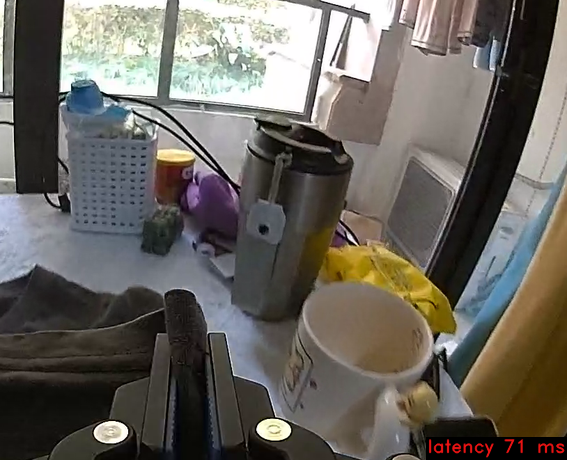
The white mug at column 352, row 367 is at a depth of 245 mm.
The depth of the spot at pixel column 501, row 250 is 1814 mm.
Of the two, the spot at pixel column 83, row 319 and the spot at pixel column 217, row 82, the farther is the spot at pixel column 217, row 82.
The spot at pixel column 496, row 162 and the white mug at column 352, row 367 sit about 714 mm from each other.
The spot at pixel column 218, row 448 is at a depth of 72 mm.
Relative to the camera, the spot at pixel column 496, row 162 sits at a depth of 795 mm.
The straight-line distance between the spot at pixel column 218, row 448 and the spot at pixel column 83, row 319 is 300 mm.
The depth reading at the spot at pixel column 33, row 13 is 428 mm.
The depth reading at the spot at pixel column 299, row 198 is 317 mm.
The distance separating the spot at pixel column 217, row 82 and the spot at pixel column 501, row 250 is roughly 1597 mm.
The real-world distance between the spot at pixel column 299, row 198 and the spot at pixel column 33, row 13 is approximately 425 mm.
